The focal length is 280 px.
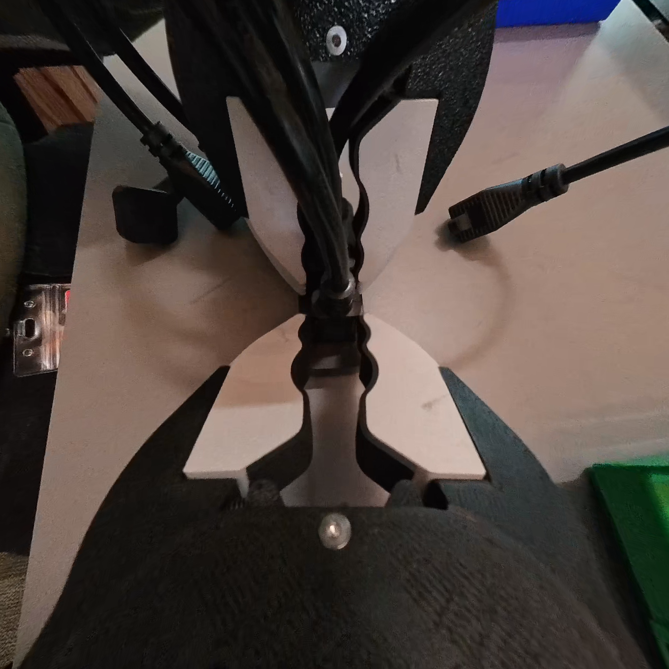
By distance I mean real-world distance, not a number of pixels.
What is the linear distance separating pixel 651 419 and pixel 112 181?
41.3 centimetres

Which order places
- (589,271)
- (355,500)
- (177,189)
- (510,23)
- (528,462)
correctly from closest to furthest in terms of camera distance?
(528,462) < (355,500) < (177,189) < (589,271) < (510,23)

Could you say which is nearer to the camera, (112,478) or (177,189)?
(112,478)

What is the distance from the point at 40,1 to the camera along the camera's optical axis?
109mm

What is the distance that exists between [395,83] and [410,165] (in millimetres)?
25

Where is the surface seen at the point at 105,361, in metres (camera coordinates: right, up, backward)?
(-0.144, -0.017, -0.176)

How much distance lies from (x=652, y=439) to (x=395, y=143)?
0.742 ft

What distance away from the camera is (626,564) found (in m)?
0.15

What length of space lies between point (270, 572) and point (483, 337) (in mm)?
185

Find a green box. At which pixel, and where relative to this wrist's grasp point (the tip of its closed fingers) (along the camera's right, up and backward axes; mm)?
[637, 514], offset (130, -85, 24)

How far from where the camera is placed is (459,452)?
0.221ft

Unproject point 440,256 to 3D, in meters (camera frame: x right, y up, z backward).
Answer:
(0.079, 0.058, -0.208)

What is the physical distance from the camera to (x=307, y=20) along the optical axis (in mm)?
75

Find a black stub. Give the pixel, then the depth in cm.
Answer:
(145, 213), 18.0 cm

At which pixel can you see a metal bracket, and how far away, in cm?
(36, 325), 21.1 cm

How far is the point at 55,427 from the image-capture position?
0.534ft

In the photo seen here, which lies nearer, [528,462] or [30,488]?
[528,462]

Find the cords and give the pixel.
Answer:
[318,202]

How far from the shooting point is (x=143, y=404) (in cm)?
16.8

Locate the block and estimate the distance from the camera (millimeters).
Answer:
(327, 340), 148 millimeters

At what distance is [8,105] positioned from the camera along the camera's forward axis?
1.123ft

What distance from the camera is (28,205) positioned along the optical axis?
0.24 m
